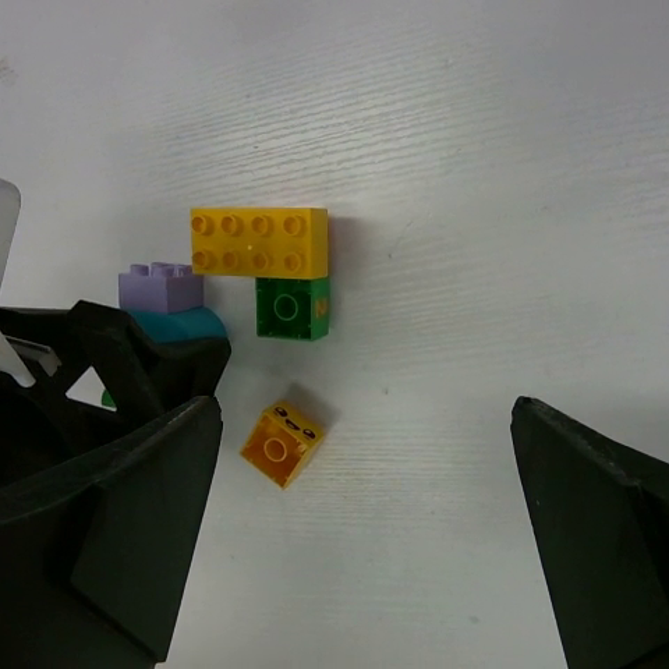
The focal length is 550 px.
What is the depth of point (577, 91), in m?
0.227
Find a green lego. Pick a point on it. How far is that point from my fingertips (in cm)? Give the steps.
Where the fingertips would meet: at (363, 409), depth ≈ 14.9 cm
Green lego: at (291, 305), depth ≈ 27.1 cm
Forward = object depth - fingertip depth = 27.1 - 14.9 = 12.2 cm
Right of the fingertips ≈ -3.5 cm
Down from the fingertips ≈ -3.4 cm
Total distance = sqrt(forward^2 + right^2 + down^2) = sqrt(12.2^2 + (-3.5)^2 + (-3.4)^2) = 13.1 cm
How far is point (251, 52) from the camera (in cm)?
27.3
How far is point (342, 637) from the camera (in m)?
0.317
